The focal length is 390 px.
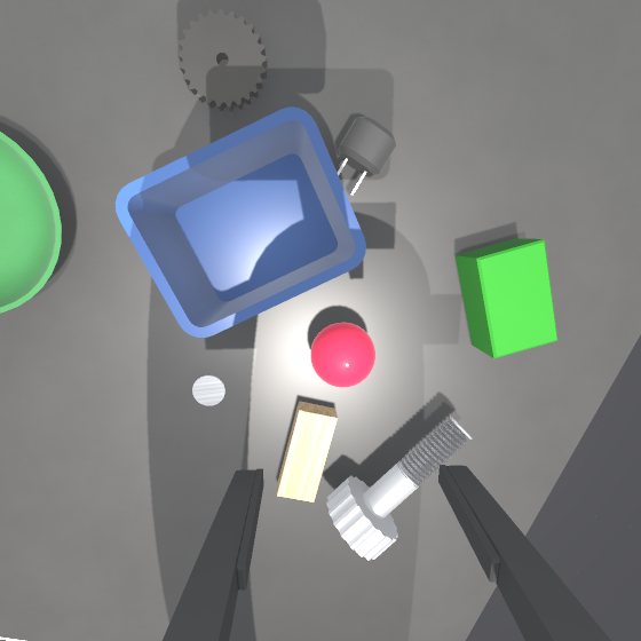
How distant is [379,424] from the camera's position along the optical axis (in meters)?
0.273

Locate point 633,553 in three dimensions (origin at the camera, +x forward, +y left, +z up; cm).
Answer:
(145.5, -117.4, -87.3)

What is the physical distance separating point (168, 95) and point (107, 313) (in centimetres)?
13.3

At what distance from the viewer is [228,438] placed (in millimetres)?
267

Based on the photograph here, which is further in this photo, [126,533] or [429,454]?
[126,533]

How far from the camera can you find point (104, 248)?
0.769ft

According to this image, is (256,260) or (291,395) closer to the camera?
(256,260)

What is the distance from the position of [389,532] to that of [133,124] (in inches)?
11.43

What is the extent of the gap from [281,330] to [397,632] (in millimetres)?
268

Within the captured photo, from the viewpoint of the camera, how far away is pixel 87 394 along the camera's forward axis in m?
0.253

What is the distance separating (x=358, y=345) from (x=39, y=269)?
0.619ft

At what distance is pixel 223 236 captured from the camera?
235mm

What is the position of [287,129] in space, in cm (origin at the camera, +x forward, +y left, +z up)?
(17.4, 1.5, 8.5)

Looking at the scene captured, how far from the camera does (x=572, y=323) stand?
0.267 metres

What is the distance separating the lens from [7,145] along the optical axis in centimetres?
20.2

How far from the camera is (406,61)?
0.224m

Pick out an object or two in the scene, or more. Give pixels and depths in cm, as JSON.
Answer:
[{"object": "ball", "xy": [342, 355], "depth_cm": 21.9}, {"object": "bolt", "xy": [374, 504], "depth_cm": 25.0}, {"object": "plug", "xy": [366, 148], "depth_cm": 20.8}, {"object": "block", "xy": [307, 451], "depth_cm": 25.7}, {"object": "gear", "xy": [216, 47], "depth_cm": 20.8}, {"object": "bin", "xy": [243, 223], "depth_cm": 23.4}]
